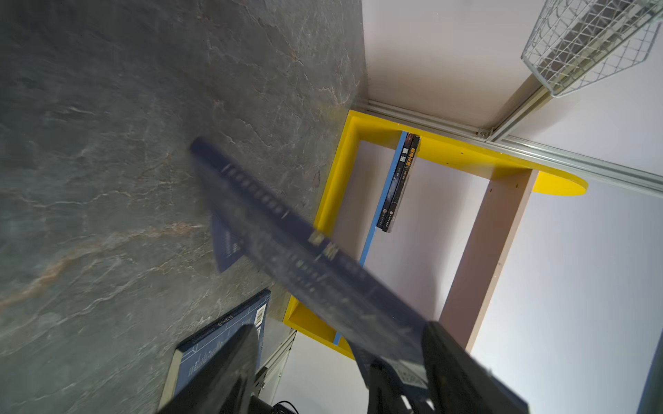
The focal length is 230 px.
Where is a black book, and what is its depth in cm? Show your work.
Position in the image: (392, 212)
Opposite edges: (385, 231), (417, 136)
Span in the image = √((417 - 385)² + (231 - 136)²) = 100 px
True span ≈ 20.7 cm
Distance = focal length · true span / span in the image = 230 · 20.7 / 100 = 47.6 cm
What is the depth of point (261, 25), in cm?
20.9
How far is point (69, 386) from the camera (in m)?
0.149
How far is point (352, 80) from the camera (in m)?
0.504
